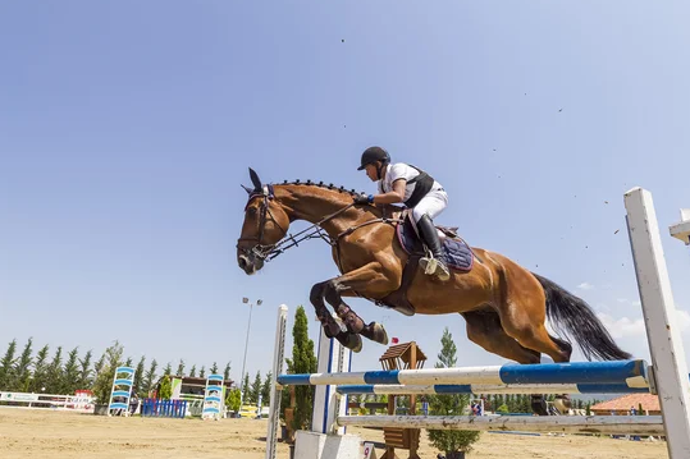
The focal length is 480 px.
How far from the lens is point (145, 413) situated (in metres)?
22.6

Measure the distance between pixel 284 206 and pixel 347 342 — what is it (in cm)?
125

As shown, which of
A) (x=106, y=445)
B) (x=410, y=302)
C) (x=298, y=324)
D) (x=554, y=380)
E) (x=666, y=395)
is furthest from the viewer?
(x=298, y=324)

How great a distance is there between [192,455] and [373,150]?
4.72 m

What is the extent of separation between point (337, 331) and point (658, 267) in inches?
76.1

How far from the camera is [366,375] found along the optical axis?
2730mm

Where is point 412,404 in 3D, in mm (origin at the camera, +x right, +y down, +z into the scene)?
(936, 2419, 6523)

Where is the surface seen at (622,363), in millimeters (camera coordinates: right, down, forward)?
(878, 425, 1490)

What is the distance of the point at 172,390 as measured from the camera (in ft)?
94.6

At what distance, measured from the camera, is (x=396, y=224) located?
349 cm

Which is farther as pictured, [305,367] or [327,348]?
[305,367]

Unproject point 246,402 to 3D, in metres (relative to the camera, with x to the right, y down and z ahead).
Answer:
(-10.64, 18.70, 51.39)

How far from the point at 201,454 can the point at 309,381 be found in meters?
3.93

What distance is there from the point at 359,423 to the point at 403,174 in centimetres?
181

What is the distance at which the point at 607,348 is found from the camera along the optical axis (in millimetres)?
3693

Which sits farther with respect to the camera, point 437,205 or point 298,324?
point 298,324

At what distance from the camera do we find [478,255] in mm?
3668

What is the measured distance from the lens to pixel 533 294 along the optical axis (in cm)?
376

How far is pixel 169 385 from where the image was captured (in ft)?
87.6

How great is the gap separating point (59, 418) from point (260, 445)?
9851 millimetres

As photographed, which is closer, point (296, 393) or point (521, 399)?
point (296, 393)

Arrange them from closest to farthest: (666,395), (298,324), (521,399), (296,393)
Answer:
(666,395)
(296,393)
(298,324)
(521,399)

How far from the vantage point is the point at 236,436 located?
1088 centimetres
